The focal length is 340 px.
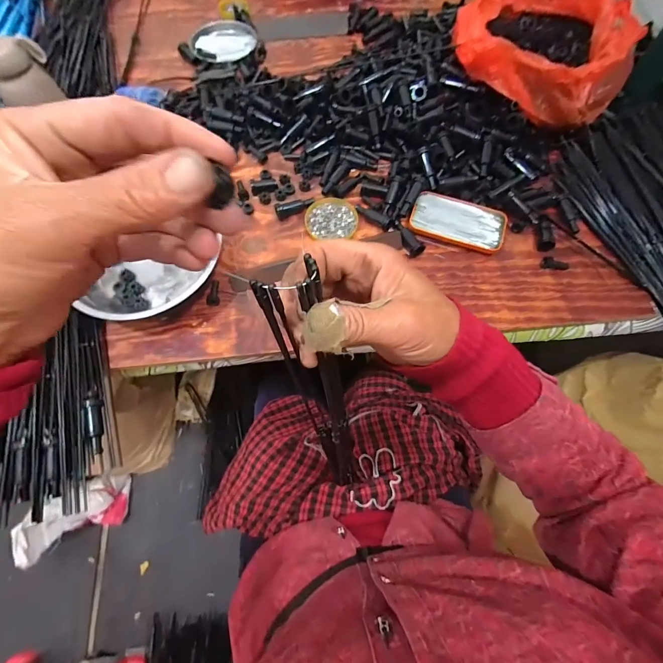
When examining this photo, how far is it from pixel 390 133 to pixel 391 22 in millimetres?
352

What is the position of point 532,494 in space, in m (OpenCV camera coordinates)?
(0.170, 0.138, 0.288)

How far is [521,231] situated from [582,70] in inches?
11.00

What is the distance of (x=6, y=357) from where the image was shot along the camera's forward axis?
14.8 centimetres

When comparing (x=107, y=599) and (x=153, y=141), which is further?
(x=107, y=599)

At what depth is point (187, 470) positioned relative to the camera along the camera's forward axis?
111.0 cm

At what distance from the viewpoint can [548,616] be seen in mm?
200

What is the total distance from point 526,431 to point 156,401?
40.43 inches

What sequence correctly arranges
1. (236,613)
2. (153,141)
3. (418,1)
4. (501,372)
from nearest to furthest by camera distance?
1. (153,141)
2. (501,372)
3. (236,613)
4. (418,1)

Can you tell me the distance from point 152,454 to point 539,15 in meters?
1.430

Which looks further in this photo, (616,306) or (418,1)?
(418,1)

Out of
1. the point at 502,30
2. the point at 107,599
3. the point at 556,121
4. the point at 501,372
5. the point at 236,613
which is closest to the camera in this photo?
the point at 501,372

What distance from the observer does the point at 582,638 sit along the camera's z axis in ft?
0.603

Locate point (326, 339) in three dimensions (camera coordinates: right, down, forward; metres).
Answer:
(-0.002, 0.004, 0.171)

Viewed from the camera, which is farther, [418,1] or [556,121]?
[418,1]

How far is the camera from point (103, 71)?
2.250ft

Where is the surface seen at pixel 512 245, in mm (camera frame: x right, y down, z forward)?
(286, -135, 537)

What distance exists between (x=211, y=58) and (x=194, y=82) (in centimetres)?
9.5

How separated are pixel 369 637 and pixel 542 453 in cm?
17.6

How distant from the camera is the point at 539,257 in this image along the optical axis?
0.539 m

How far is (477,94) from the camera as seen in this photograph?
0.583 meters

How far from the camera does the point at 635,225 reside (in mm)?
547

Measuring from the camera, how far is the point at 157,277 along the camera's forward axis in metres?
0.517
